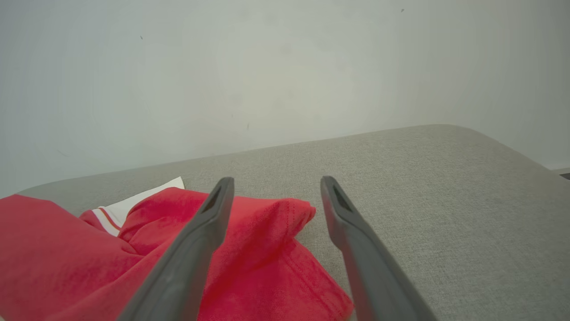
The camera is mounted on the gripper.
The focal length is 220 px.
What is the true 3D distance from the spot at pixel (255, 247) to the red cloth at (267, 241)? Answer: 11 mm
What is the true 3D distance from the spot at pixel (327, 305) to the spot at pixel (202, 57)? Answer: 511 mm
What is the true 3D distance from the spot at pixel (293, 280) to the spot at pixel (472, 244)? Answer: 156 mm
What is the true 3D distance from the spot at pixel (426, 206) to the spot at pixel (234, 166)? Answer: 273 mm
Can you tell me which is farther away, the red cloth at (267, 241) or the spot at pixel (426, 206)? Answer: the spot at pixel (426, 206)
